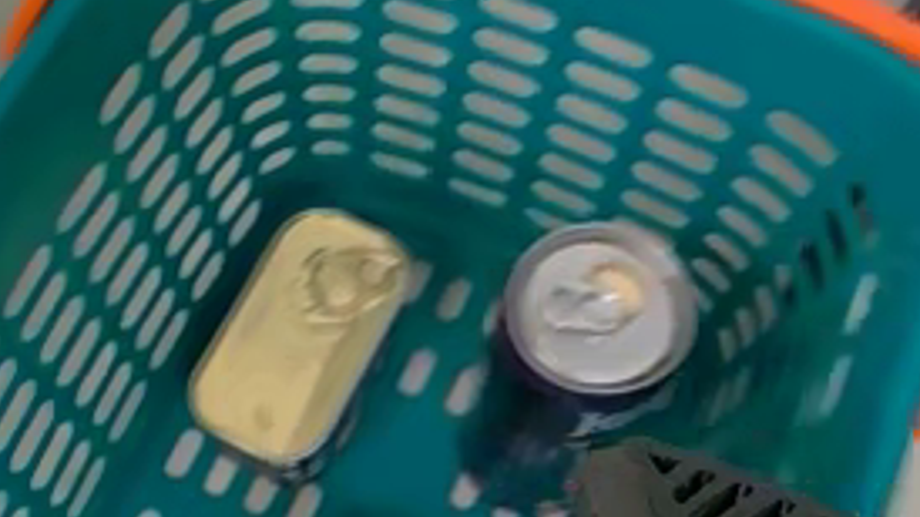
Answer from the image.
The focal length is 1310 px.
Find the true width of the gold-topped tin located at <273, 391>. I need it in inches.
2.2 in
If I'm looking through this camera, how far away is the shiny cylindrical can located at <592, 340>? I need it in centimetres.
38.7 cm
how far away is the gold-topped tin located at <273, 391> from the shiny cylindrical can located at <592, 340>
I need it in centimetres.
14.3 cm
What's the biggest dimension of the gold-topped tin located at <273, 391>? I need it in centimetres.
10.3 cm
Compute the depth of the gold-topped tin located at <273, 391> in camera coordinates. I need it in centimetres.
49.3 cm
